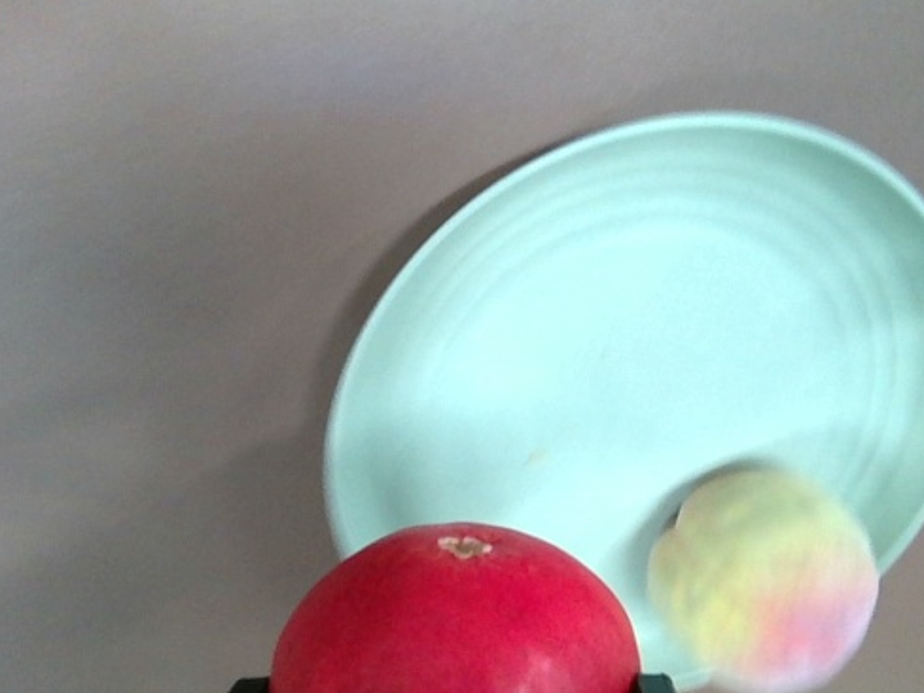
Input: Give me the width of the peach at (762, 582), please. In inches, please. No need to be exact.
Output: A gripper closing on the peach at (762, 582) needs an opening of about 3 inches.
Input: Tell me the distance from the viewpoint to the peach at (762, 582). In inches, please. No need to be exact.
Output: Seen from the camera, the peach at (762, 582) lies at a depth of 9 inches.
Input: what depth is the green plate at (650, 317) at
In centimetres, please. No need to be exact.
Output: The green plate at (650, 317) has a depth from the camera of 24 centimetres.
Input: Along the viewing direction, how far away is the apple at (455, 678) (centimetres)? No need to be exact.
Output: The apple at (455, 678) has a depth from the camera of 12 centimetres.
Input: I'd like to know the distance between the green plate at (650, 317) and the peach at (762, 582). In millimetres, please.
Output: Straight-line distance, the green plate at (650, 317) to the peach at (762, 582): 93 millimetres.
